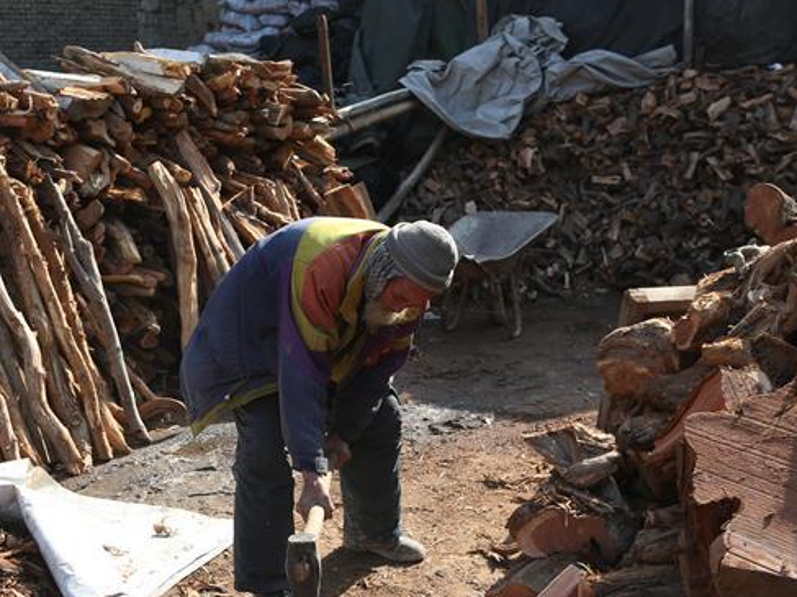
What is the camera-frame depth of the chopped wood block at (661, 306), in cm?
443.4
